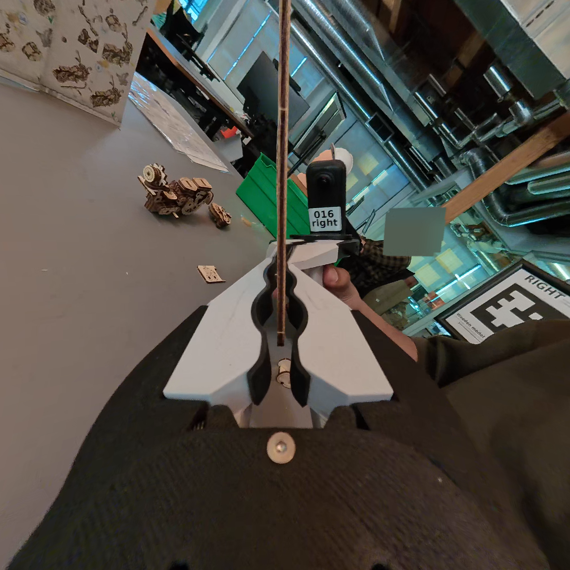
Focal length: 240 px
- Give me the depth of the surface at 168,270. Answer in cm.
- Estimated at 21.8 centimeters.
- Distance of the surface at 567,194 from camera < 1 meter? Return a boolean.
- False
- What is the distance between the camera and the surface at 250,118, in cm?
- It's roughly 326.2 centimeters from the lens.
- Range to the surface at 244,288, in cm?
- About 10.6 centimeters.
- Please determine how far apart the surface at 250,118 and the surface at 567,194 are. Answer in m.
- ~3.644 meters
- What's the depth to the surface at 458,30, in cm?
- Depth: 280.1 centimeters.
